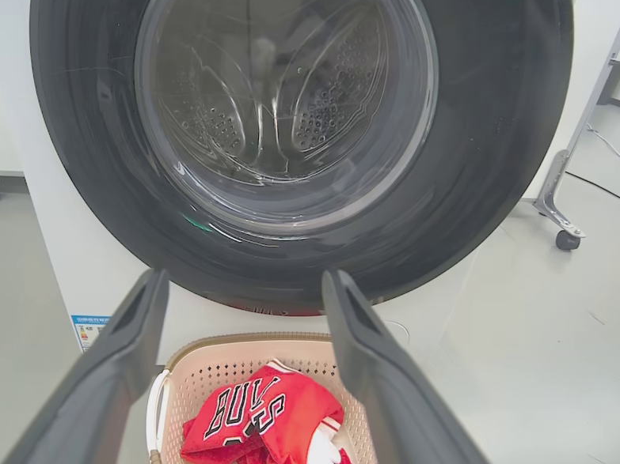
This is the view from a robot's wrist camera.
between the spot at (47, 310) and the spot at (314, 397) which is further from camera Between the spot at (47, 310) and the spot at (314, 397), the greater distance from the camera belongs to the spot at (47, 310).
What's the 3D distance the spot at (345, 457) to the spot at (585, 202)? Taking depth into account, the spot at (345, 457) and the spot at (585, 202) are 130.4 centimeters apart.
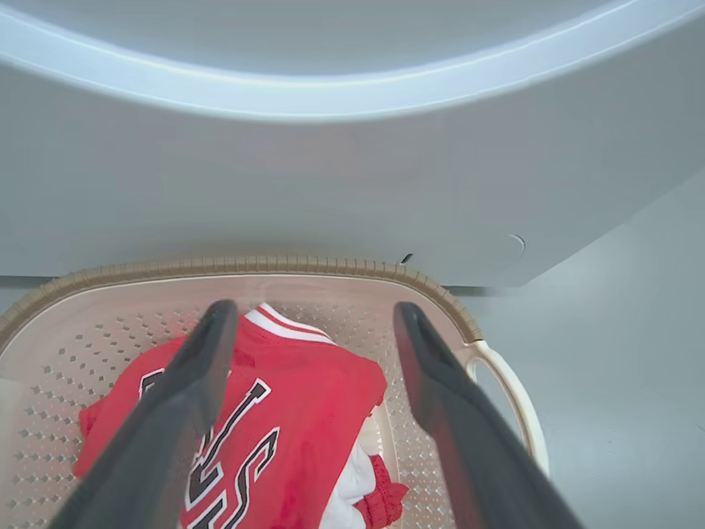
between the spot at (286, 11) and the spot at (48, 235) which is further from camera Between the spot at (286, 11) and the spot at (48, 235), the greater distance from the camera belongs to the spot at (48, 235).
What's the 3D distance the spot at (60, 2) to the spot at (582, 444)? Taking depth into account, the spot at (60, 2) and the spot at (582, 444) are 48.8 centimeters apart.
